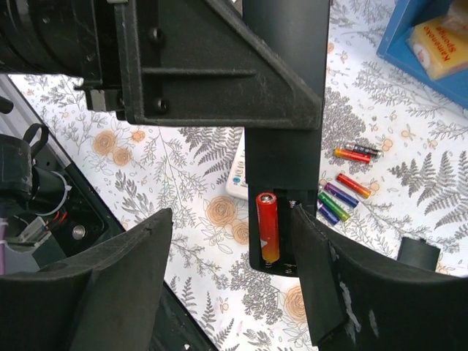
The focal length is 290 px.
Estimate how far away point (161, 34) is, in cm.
12.6
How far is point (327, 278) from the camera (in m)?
0.094
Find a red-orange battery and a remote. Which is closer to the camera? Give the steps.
Red-orange battery: at (267, 205), depth: about 14.5 cm
Remote: at (236, 186), depth: about 35.7 cm
Compare the depths: 14.5 < 35.7
Closer: red-orange battery
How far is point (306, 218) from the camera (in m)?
0.129
